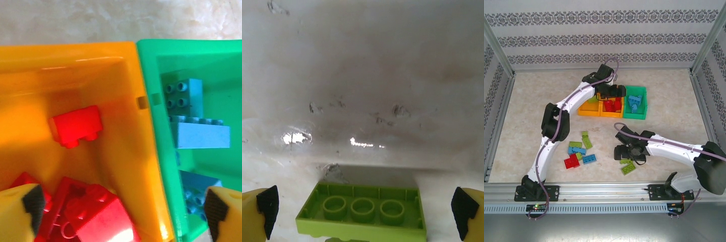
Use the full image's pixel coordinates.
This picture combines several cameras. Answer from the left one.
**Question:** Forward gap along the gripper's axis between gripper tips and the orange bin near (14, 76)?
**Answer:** Moving straight along its axis, the tool tip reaches the level of the orange bin near (14, 76) after 0.02 metres.

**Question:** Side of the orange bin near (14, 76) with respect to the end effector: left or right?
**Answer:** To reach the orange bin near (14, 76), the hand has to go left.

